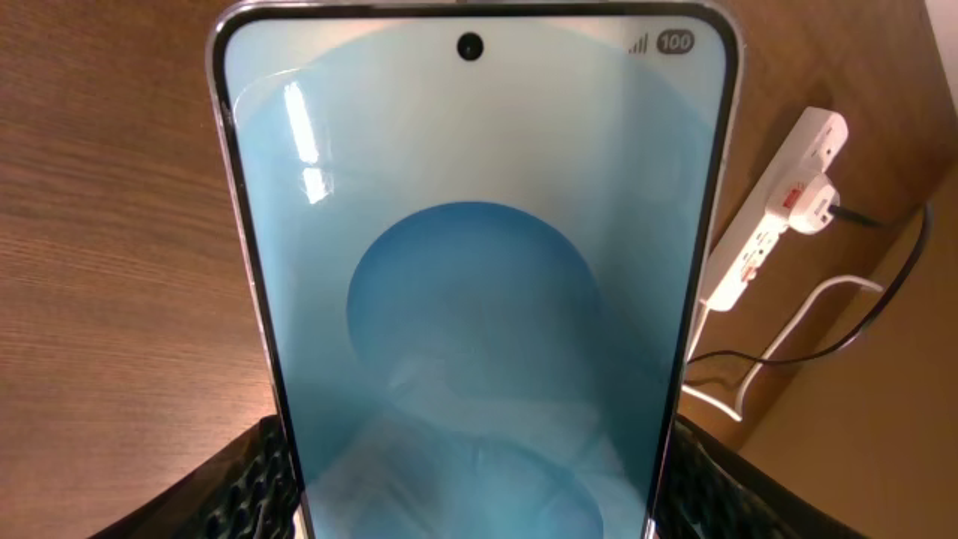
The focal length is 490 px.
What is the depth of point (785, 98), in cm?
42.2
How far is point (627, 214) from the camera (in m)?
0.073
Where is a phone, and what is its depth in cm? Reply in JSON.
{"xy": [473, 147], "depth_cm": 7.0}
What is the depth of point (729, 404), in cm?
68.7
